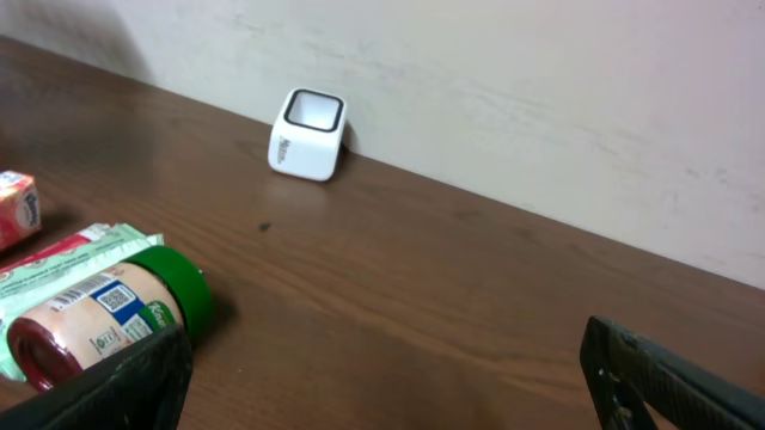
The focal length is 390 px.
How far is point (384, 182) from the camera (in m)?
0.55
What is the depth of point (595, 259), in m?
0.52
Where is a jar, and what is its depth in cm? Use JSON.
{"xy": [147, 294], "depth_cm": 22.1}
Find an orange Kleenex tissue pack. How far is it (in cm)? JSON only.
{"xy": [19, 202], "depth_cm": 29.0}
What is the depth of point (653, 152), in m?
0.52
